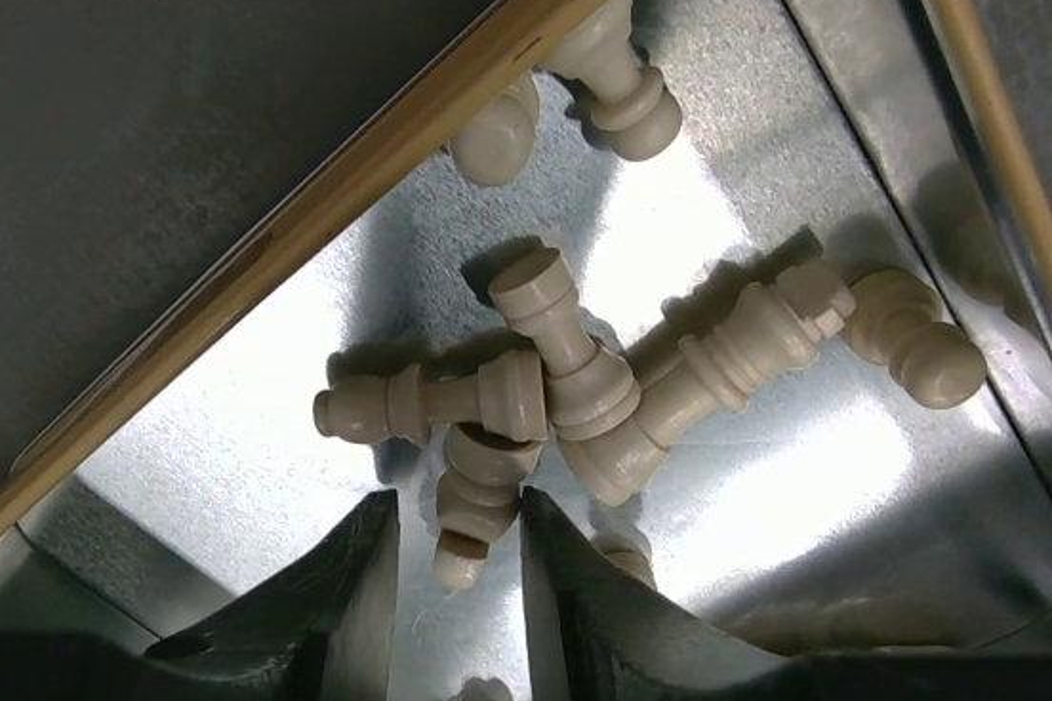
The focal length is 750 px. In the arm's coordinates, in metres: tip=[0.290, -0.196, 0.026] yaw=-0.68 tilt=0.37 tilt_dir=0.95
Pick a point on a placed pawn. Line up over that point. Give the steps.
Placed pawn: at (896, 328)
Where the gripper would land: (456, 510)
Gap right in the picture ≈ 0.072 m
Gap up in the picture ≈ 0.041 m
Picture right, in the arm's axes = (cos(yaw), sin(yaw)) = (cos(-0.68), sin(-0.68)) = (0.778, -0.629)
Picture up, in the arm's axes = (-sin(yaw), cos(yaw)) = (0.629, 0.778)
Move = gap right × picture right + gap up × picture up = 0.072 × (0.778, -0.629) + 0.041 × (0.629, 0.778) = (0.082, -0.013) m
New position = tip + move = (0.290, -0.196) + (0.082, -0.013) = (0.372, -0.209) m
Length of the move = √(0.082² + (-0.013)²) = 0.083 m
Lined up already (within 0.02 m)? 0.083 ≥ 0.02, so no
